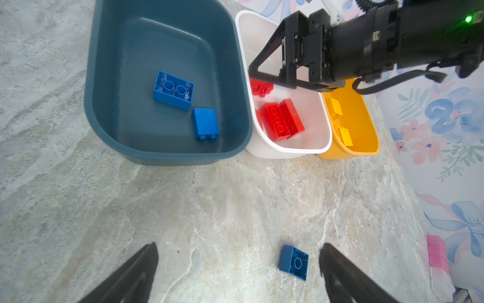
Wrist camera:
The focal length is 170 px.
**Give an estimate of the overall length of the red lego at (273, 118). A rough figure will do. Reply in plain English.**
0.07 m, roughly.

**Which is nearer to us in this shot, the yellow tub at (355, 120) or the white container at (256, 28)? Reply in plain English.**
the white container

